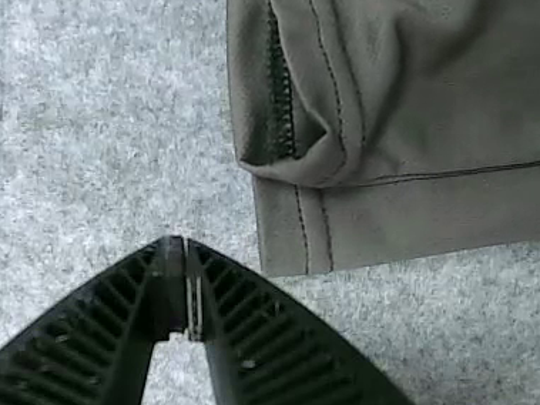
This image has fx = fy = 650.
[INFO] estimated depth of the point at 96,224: 197 mm
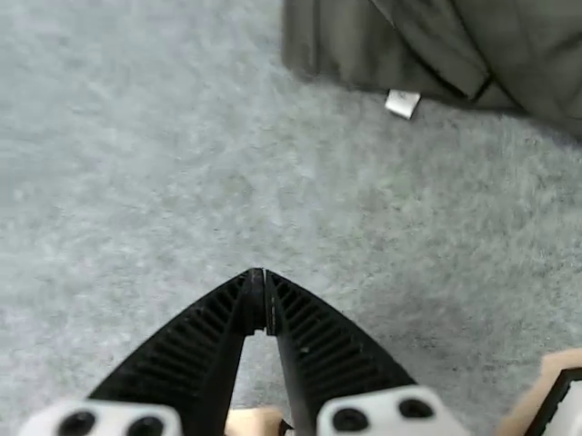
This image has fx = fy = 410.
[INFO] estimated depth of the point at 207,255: 234 mm
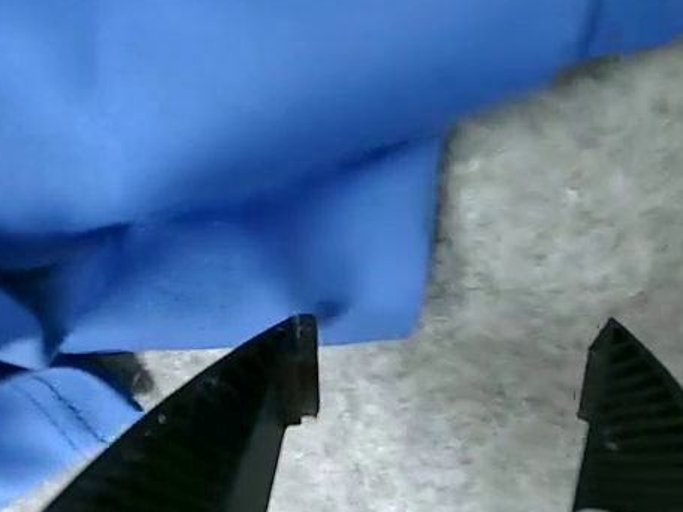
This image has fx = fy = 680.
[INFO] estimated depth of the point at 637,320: 147 mm
